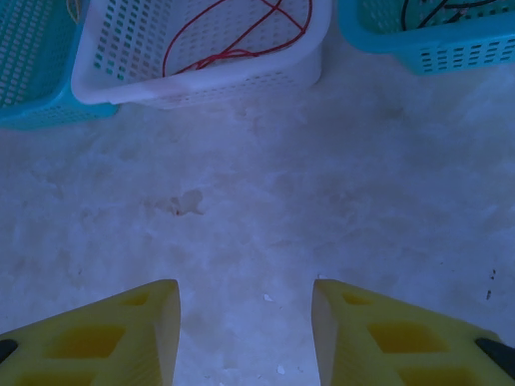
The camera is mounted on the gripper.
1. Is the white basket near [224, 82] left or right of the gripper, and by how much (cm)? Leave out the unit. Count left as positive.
+1.5
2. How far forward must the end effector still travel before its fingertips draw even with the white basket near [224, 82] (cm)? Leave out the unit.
22.7
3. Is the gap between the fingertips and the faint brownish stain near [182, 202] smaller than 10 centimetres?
no
